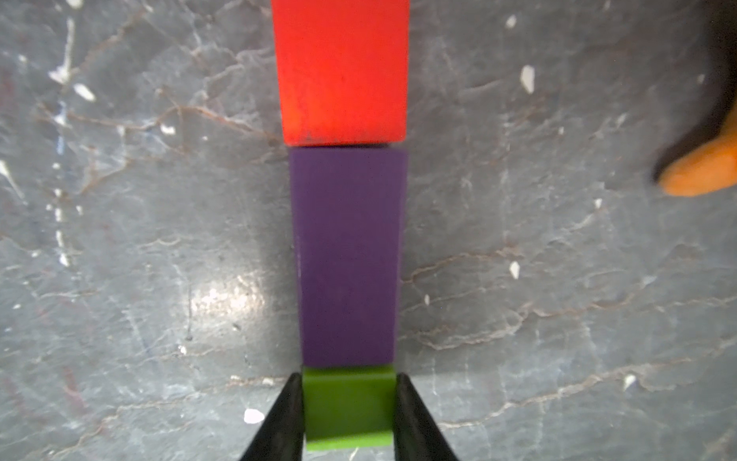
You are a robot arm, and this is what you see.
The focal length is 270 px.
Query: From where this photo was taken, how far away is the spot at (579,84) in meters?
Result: Around 0.082 m.
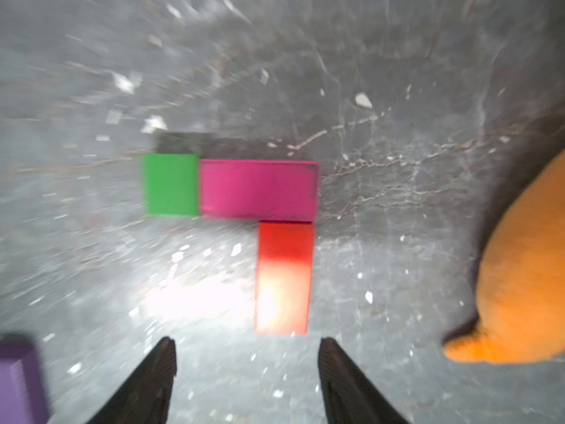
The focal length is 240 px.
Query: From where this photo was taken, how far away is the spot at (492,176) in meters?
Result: Around 0.143 m.
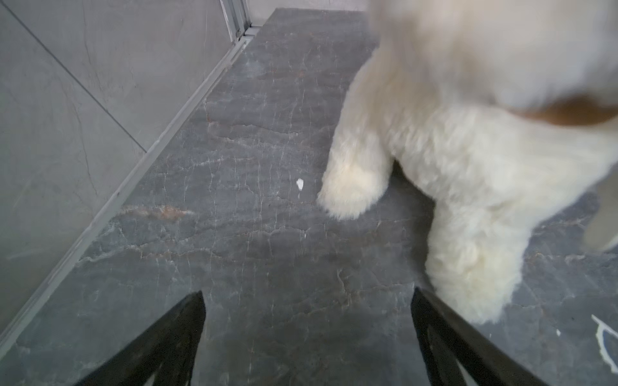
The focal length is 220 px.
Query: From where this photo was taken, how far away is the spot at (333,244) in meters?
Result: Around 0.158 m.
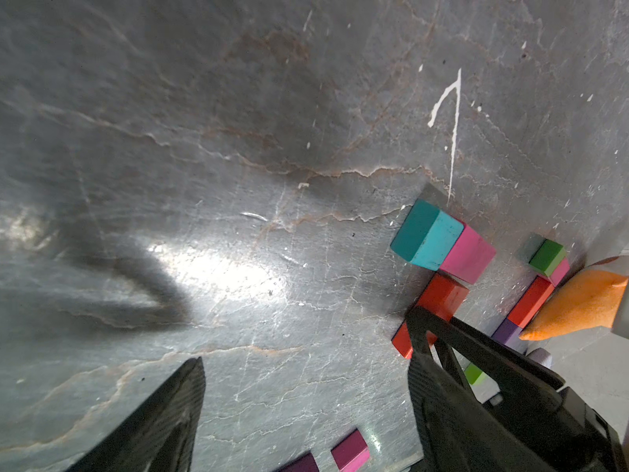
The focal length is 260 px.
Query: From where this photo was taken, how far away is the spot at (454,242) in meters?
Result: Around 0.150 m.
